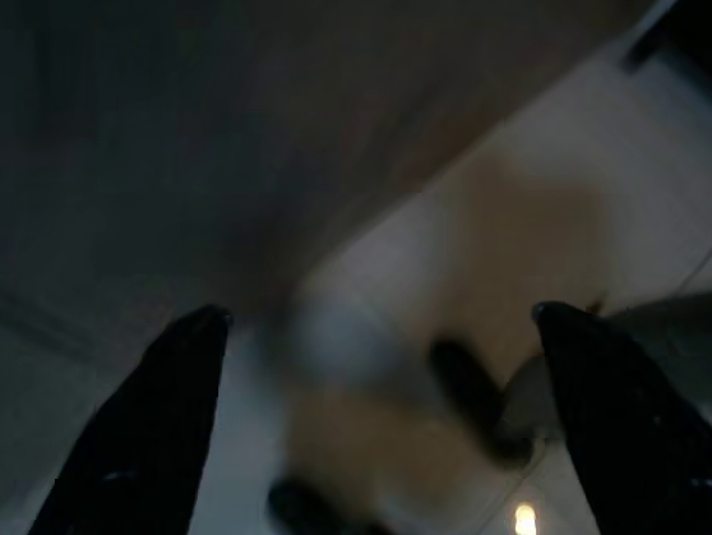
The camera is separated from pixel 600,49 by 37.8 inches.
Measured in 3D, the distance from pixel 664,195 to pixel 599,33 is 13.2 inches.
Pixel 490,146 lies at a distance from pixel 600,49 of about 11.8 inches.
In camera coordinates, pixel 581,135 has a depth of 37.7 inches.
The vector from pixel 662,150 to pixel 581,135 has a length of 6.9 inches.
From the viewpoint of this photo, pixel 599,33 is 31.4 inches away.
